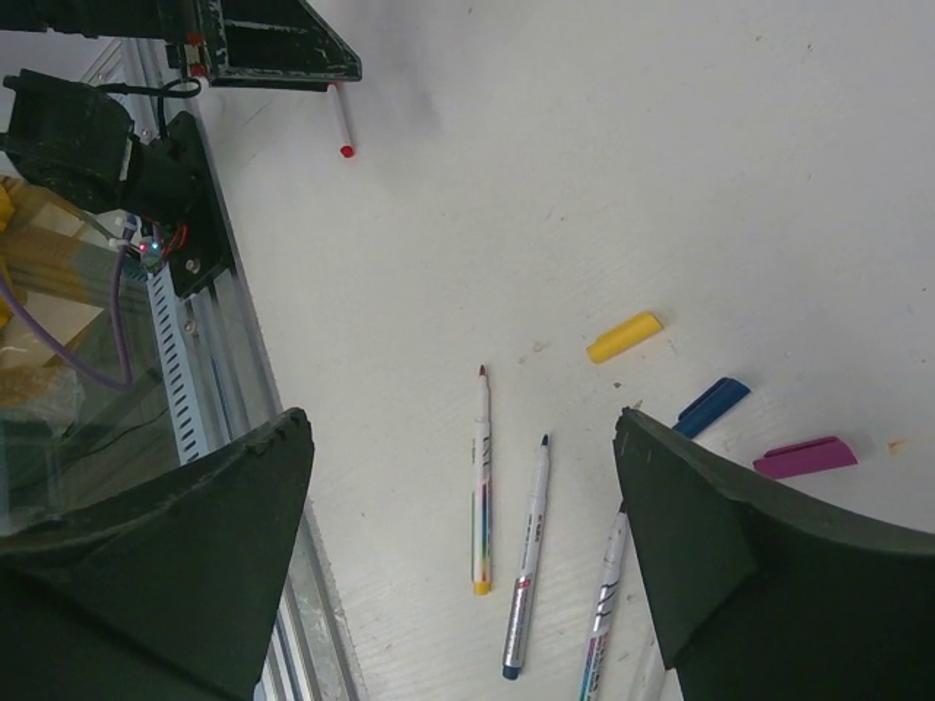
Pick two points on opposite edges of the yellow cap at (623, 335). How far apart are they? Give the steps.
True span: about 4.0 cm
Endpoints: (590, 355), (655, 318)
Apparent span = sqrt((655 - 590)^2 + (355 - 318)^2) = 75 px
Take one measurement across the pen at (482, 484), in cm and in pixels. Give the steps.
True span: about 13.6 cm
Endpoints: (482, 365), (482, 595)
Apparent span = 595 - 365 = 230 px
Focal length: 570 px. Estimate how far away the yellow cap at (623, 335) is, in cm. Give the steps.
Depth = focal length * true span / apparent span = 570 * 4.0 / 75 = 30.4 cm
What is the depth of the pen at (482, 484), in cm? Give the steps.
Depth = focal length * true span / apparent span = 570 * 13.6 / 230 = 33.7 cm
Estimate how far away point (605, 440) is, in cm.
31.6
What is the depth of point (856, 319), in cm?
27.0
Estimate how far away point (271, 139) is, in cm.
50.5
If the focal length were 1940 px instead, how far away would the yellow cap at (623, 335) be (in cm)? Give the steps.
Depth = focal length * true span / apparent span = 1940 * 4.0 / 75 = 103.5 cm
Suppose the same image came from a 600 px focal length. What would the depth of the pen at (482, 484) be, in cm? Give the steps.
Depth = focal length * true span / apparent span = 600 * 13.6 / 230 = 35.5 cm
